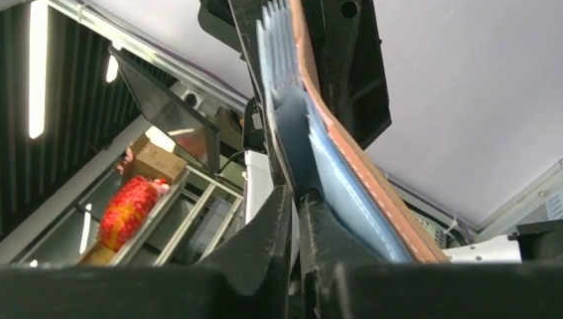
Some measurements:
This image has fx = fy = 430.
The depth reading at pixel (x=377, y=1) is 59.1 centimeters.
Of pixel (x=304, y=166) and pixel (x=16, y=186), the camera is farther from pixel (x=16, y=186).
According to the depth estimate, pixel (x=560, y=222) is 38.3 centimeters from the camera.
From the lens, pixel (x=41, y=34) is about 272.1 centimeters away.
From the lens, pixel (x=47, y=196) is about 420.9 centimeters away.
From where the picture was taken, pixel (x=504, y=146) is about 66.6 centimeters away.
